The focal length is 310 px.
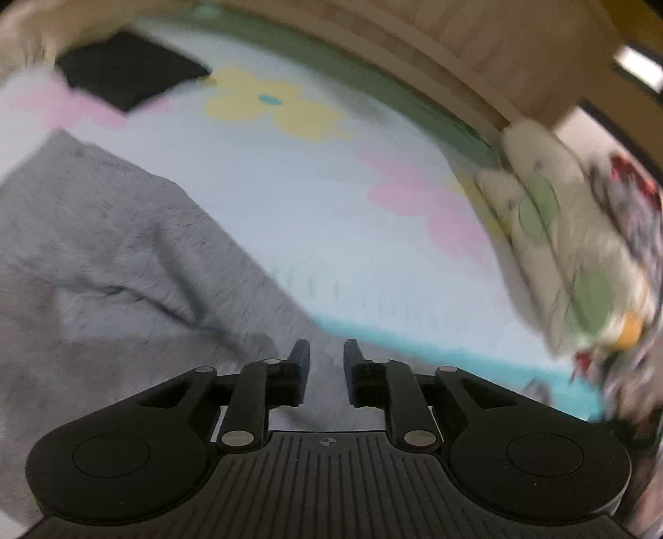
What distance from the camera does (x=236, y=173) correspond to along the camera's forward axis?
13.77 inches

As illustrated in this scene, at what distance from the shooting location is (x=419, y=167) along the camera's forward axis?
2.043 feet

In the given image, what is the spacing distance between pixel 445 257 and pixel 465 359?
17.5 centimetres

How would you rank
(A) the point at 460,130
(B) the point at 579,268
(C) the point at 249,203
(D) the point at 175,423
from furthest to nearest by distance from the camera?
(A) the point at 460,130, (B) the point at 579,268, (C) the point at 249,203, (D) the point at 175,423

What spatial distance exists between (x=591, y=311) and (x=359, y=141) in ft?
1.788

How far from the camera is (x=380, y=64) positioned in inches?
35.27

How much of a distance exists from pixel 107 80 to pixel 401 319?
53.3cm

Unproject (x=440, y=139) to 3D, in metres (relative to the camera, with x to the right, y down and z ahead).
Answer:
(0.338, -0.425, 0.849)

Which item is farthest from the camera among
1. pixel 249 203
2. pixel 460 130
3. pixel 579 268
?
pixel 460 130

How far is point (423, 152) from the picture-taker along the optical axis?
2.297 feet

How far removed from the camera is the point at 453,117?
1.046 meters

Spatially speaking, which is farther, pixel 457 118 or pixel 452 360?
pixel 457 118

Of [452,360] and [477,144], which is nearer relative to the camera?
[452,360]

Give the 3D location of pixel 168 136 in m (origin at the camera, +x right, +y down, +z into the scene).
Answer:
(-0.213, -0.182, 0.331)

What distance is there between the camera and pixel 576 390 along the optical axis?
459 mm

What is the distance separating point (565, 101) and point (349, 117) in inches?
39.56

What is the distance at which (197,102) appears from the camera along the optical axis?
0.399m

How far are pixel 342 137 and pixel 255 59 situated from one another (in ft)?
1.108

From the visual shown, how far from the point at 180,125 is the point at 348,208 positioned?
0.265 meters

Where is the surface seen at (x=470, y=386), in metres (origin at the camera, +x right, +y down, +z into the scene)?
(0.042, 0.033, 0.082)

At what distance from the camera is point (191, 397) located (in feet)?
0.239

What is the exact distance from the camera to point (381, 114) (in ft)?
2.367

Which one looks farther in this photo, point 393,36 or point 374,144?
point 393,36
